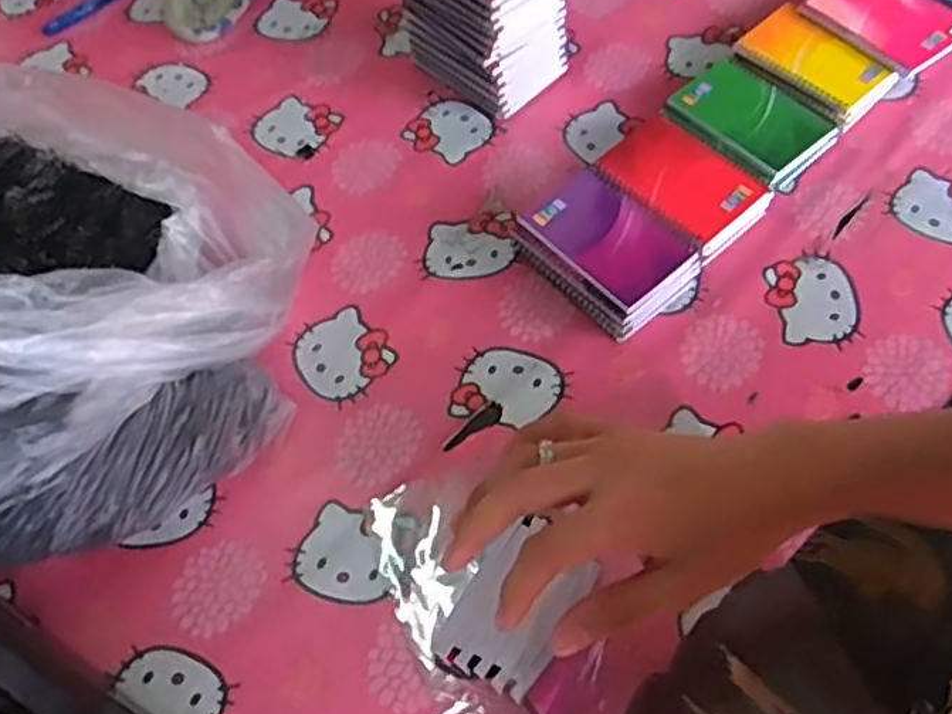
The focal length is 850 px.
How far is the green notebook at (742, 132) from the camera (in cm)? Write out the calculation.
Edge pixels: (691, 79), (813, 163)
Actual size ≈ 13.7 cm
Apparent size = √((813 − 691)² + (163 − 79)²) = 148 px
Distance from the camera = focal length × actual size ÷ apparent size = 850 × 13.7 ÷ 148 = 78.7 cm
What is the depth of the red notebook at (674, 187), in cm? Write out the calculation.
Edge pixels: (626, 135), (746, 232)
Actual size ≈ 13.4 cm
Apparent size = √((746 − 626)² + (232 − 135)²) = 154 px
Distance from the camera = focal length × actual size ÷ apparent size = 850 × 13.4 ÷ 154 = 74.0 cm
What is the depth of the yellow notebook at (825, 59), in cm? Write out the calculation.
Edge pixels: (755, 25), (876, 105)
Actual size ≈ 13.5 cm
Apparent size = √((876 − 755)² + (105 − 25)²) = 145 px
Distance from the camera = focal length × actual size ÷ apparent size = 850 × 13.5 ÷ 145 = 79.1 cm
